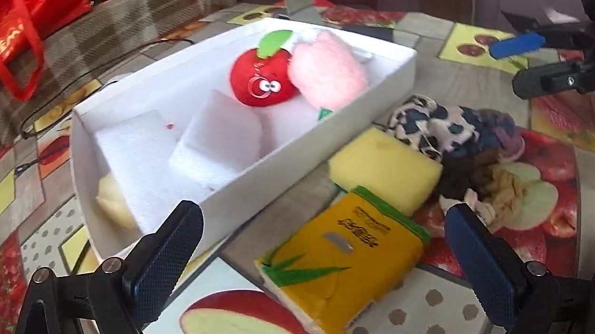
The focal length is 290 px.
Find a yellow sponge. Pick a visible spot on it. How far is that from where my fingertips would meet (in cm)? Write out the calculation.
Where the fingertips would meet: pixel (323, 202), depth ~ 13.1 cm
Yellow sponge: pixel (375, 161), depth ~ 17.3 cm
Forward = object depth - fingertip depth = 17.3 - 13.1 = 4.2 cm
Right of the fingertips ~ 3.1 cm
Down from the fingertips ~ -1.4 cm
Straight-line distance = sqrt(forward**2 + right**2 + down**2) = sqrt(4.2**2 + 3.1**2 + (-1.4)**2) = 5.4 cm
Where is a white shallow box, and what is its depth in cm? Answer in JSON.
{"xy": [175, 84], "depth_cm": 33.8}
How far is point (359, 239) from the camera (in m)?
0.133
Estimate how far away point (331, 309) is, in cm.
10.5
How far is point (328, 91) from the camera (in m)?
0.236
